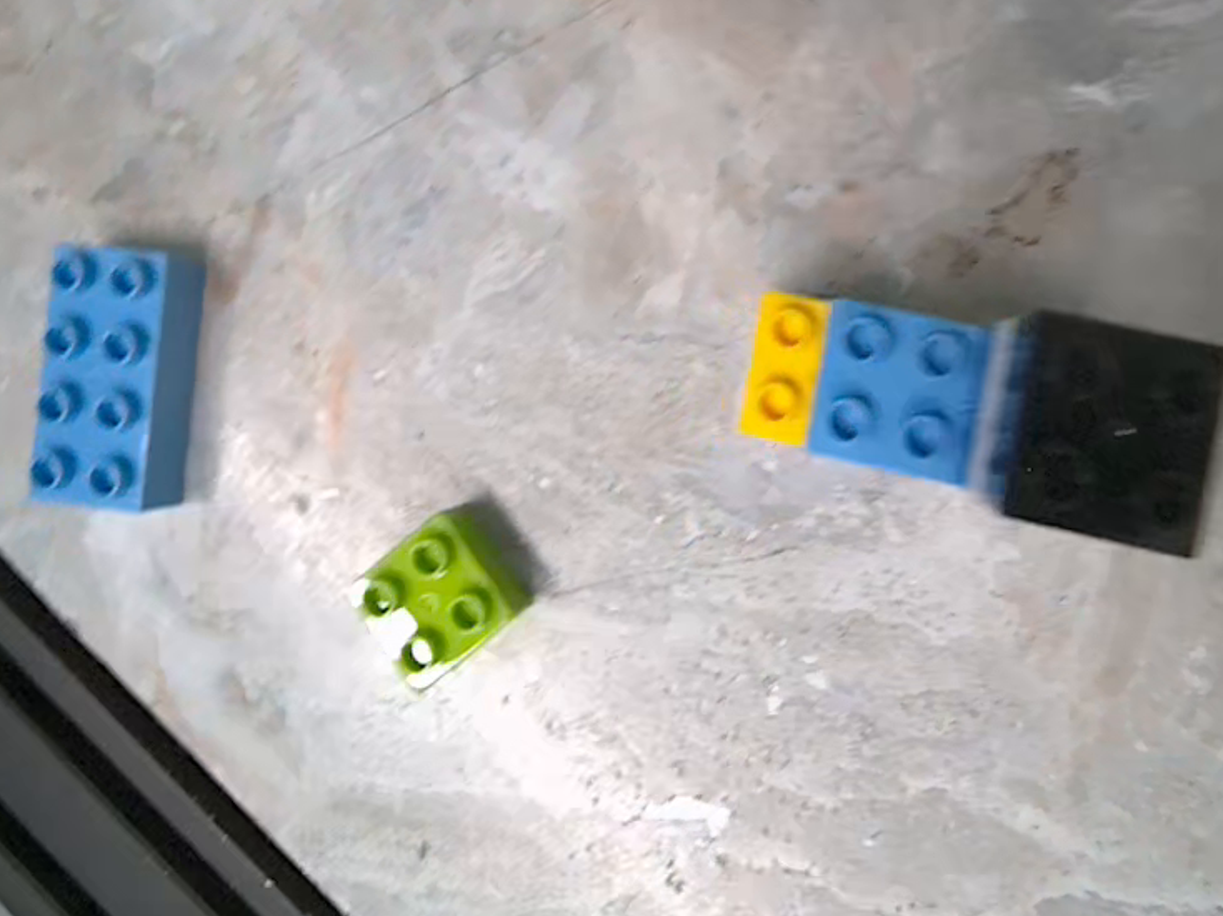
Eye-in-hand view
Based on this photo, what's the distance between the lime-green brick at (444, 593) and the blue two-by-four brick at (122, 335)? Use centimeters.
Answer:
10.5
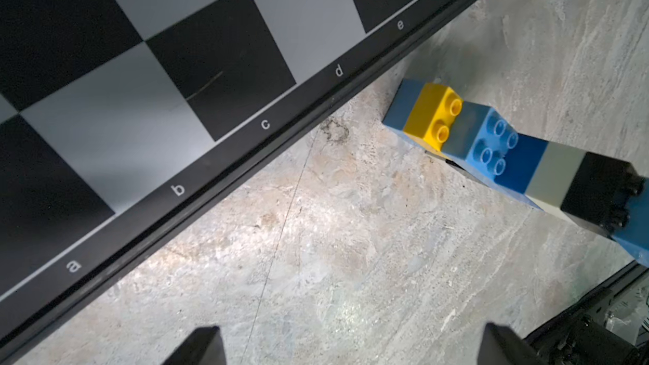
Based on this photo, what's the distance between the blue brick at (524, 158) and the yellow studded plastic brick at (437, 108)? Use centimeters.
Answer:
5.8
